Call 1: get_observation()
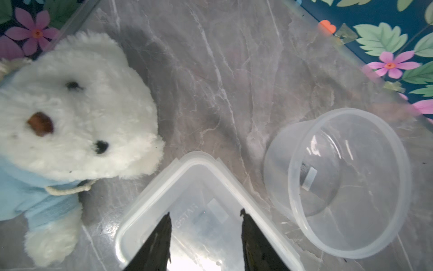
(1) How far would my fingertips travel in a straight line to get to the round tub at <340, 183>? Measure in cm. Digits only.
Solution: 27.7
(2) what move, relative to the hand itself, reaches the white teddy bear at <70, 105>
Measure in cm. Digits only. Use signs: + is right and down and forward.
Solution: (-10.6, -5.6, 5.0)
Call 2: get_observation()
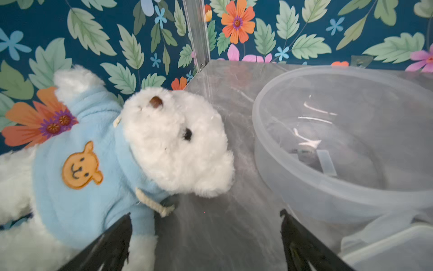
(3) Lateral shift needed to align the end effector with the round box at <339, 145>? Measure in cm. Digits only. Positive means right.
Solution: 17.5
